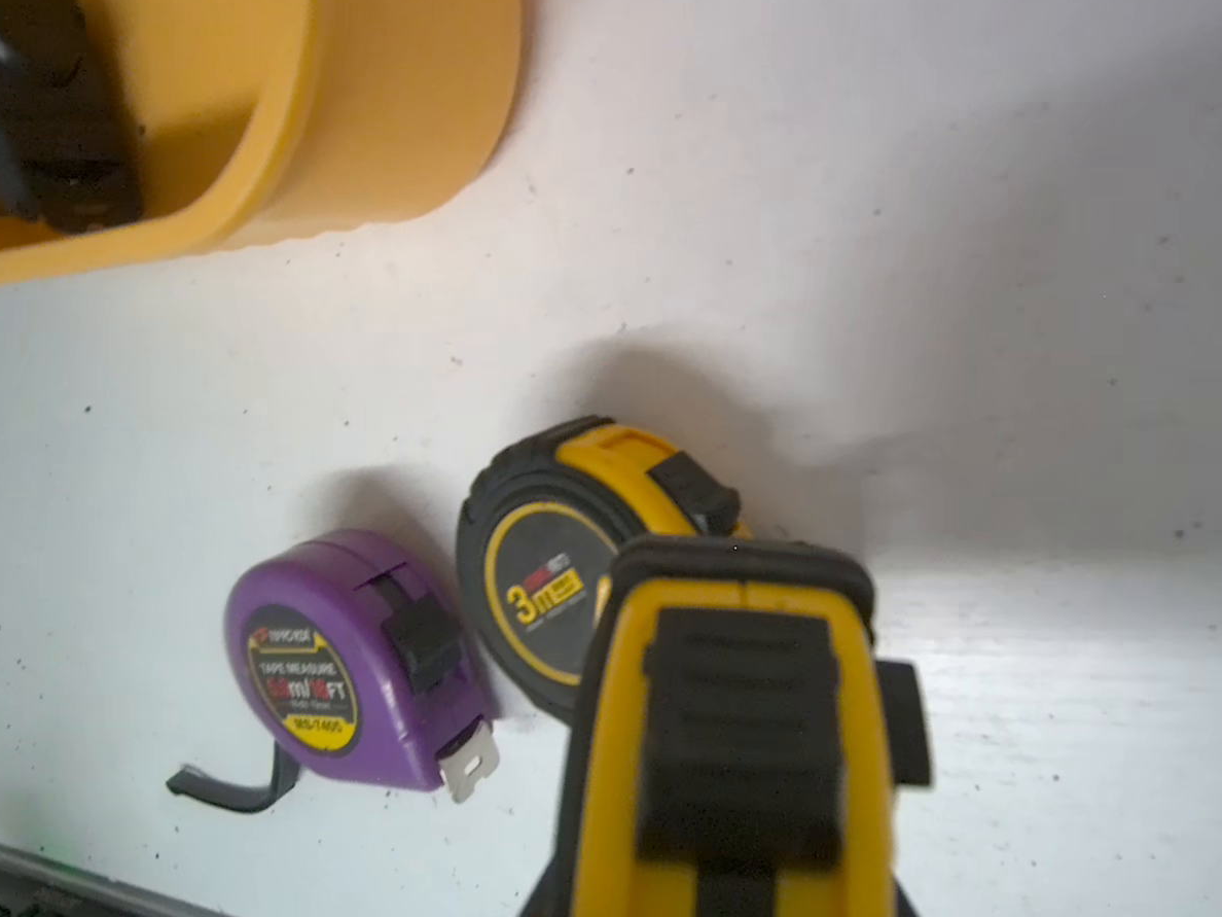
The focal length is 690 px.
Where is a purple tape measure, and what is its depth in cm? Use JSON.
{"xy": [356, 666], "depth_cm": 17.9}
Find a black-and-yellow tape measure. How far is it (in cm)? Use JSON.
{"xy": [588, 486], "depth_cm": 13.5}
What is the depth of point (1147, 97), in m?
0.114
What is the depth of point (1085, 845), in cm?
14.5
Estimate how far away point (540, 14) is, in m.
0.152
